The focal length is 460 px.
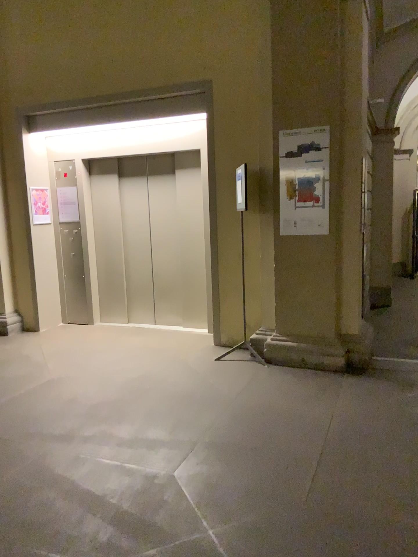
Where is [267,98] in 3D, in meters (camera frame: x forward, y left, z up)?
(4.32, -0.56, 1.63)

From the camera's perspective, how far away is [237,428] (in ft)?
9.86

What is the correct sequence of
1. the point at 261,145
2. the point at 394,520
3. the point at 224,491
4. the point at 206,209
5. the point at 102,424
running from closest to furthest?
the point at 394,520 < the point at 224,491 < the point at 102,424 < the point at 261,145 < the point at 206,209

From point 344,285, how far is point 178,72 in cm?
262

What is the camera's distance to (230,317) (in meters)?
4.76

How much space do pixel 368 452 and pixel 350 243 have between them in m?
1.94

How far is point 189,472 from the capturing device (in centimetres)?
252

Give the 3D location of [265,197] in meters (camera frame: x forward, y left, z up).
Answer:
(4.24, -0.53, 0.68)

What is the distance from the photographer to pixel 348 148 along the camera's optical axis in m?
3.94

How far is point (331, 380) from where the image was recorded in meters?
3.77

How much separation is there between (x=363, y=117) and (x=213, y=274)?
2042 millimetres

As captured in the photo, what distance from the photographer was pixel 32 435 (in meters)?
3.01

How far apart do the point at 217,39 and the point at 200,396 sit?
3339 mm

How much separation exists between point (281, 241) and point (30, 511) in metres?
2.84

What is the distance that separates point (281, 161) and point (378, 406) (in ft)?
7.06

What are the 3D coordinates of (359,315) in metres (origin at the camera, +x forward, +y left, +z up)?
(4.23, -1.38, -0.39)

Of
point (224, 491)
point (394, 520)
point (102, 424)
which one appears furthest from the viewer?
point (102, 424)

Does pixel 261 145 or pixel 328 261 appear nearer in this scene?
pixel 328 261

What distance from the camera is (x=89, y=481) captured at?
2.47m

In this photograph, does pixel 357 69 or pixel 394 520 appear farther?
pixel 357 69

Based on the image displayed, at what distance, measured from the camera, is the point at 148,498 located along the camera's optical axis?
2.30 m

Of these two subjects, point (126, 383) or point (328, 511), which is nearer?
point (328, 511)

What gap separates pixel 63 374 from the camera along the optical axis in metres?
4.10
